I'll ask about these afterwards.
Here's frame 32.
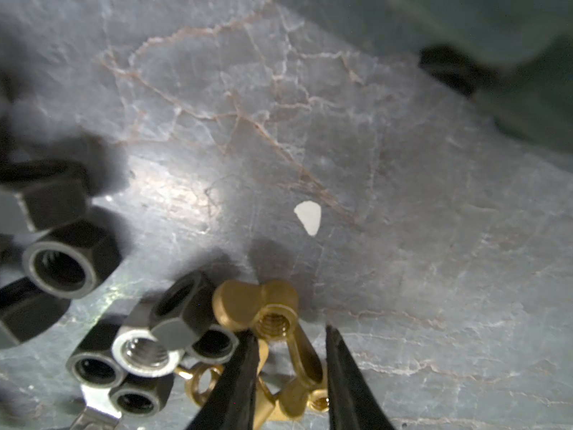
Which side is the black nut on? Left
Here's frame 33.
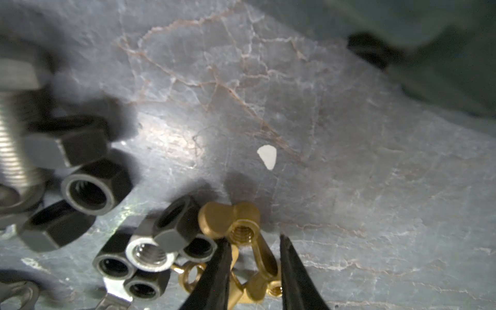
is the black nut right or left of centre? Left
